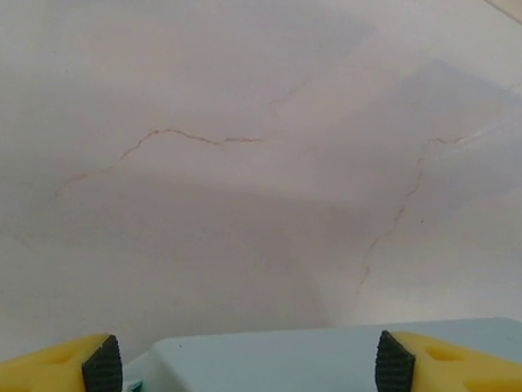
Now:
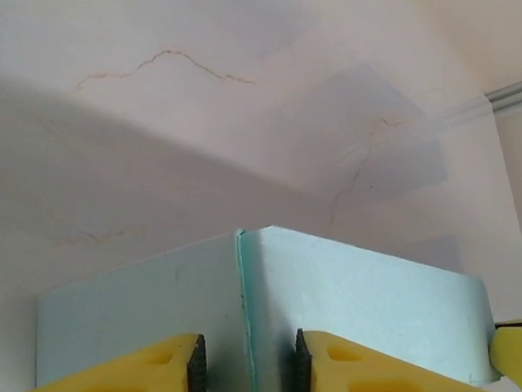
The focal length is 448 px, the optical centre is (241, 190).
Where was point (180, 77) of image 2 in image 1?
[171, 155]
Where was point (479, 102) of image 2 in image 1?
out of view
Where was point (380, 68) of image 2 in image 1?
[432, 79]
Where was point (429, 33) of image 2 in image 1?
[503, 18]
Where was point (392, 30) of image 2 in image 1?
[447, 29]
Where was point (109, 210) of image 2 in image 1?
[92, 313]
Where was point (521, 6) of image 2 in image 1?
out of view
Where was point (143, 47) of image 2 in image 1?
[127, 135]
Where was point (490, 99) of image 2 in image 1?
out of view
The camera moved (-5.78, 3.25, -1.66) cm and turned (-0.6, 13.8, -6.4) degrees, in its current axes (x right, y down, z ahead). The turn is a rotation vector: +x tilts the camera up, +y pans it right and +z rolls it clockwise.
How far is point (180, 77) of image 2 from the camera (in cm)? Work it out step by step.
Match in image 1: (171, 155)
Lens distortion: small
With the camera's turn undone = (171, 155) rotated by (0.6, -13.8, 6.4) degrees = (59, 133)
Parallax in x = 59 - 180 = -121 px
Pixels from centre = 59 - 241 = -182 px
Depth = (focal length · move right - pixels from centre · move ahead) / parallax = (448 · (-5.78) - (-182) · (-1.66)) / (-121) = (-2589.44 - 302.12) / (-121) = -2891.56 / (-121) = 23.9 cm
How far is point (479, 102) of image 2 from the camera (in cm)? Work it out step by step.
Match in image 1: out of view, so can't triangulate
Estimated depth ≈ 74.2 cm
